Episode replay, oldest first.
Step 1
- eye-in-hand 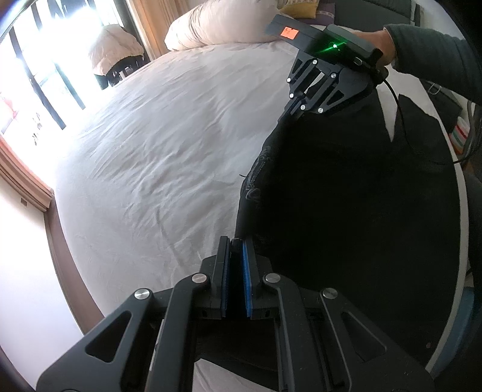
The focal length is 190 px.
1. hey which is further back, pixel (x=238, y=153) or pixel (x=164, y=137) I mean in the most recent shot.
Pixel (x=164, y=137).
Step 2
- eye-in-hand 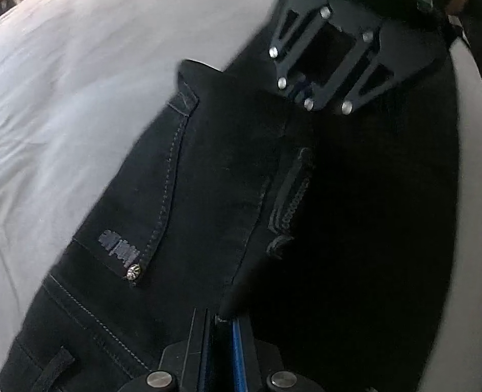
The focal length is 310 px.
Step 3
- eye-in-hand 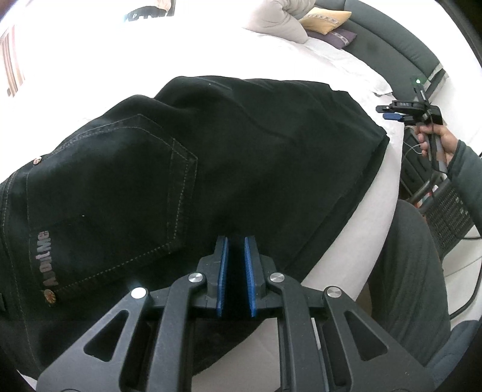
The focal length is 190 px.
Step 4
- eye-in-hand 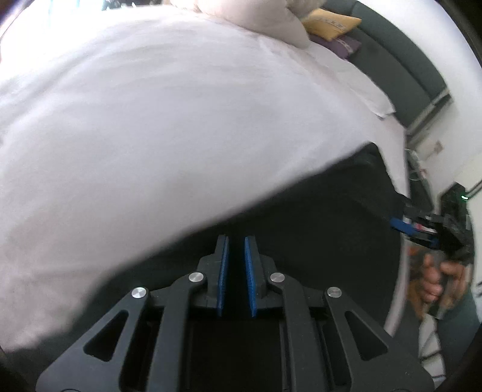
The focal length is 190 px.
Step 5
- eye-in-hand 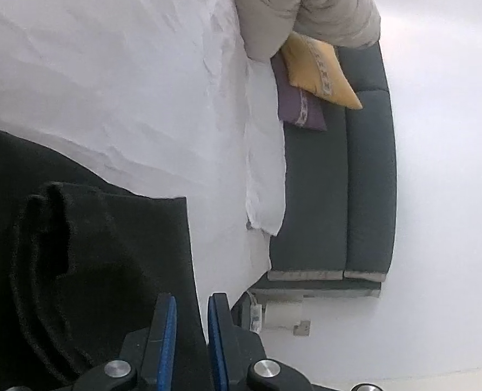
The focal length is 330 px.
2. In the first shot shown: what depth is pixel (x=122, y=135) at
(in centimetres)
~45.0cm.
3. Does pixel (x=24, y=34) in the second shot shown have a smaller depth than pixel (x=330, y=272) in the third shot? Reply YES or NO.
NO.
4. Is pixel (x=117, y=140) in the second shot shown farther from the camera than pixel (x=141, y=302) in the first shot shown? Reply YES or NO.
YES.
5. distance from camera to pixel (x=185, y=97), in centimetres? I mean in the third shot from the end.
~16.1cm.
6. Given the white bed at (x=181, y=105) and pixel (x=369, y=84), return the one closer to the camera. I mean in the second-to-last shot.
The white bed at (x=181, y=105).
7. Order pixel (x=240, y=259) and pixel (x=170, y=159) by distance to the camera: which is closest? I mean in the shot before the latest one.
Pixel (x=240, y=259).
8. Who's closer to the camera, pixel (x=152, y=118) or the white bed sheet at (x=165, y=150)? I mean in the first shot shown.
The white bed sheet at (x=165, y=150).
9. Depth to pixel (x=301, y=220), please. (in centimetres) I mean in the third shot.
~16.7cm.
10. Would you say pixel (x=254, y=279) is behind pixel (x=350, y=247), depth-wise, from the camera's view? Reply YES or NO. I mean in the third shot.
NO.
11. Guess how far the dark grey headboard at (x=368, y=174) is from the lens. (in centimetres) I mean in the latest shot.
~168.0cm.
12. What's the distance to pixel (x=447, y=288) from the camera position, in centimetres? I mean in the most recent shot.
~160.2cm.
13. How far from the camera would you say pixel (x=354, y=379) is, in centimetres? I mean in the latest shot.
~161.2cm.
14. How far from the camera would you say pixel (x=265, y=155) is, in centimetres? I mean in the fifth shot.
~128.4cm.
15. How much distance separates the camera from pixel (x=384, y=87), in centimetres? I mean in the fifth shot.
~177.4cm.
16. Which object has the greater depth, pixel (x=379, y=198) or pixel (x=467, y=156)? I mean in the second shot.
Pixel (x=467, y=156).
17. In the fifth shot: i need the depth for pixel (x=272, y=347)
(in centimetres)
~171.0cm.
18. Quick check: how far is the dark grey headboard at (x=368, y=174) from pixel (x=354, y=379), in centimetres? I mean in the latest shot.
~112.9cm.
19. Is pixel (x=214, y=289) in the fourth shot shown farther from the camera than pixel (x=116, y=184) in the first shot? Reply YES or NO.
NO.
